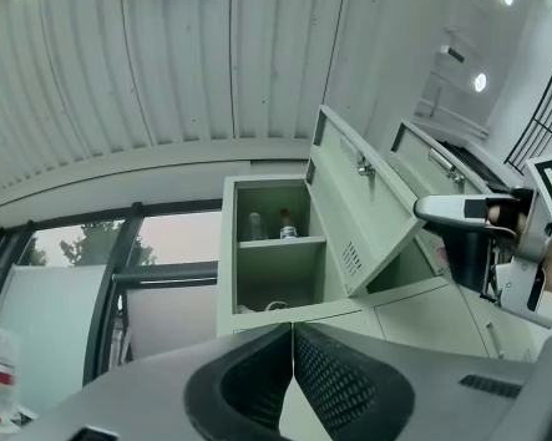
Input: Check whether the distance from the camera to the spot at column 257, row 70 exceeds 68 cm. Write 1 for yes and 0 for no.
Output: 1
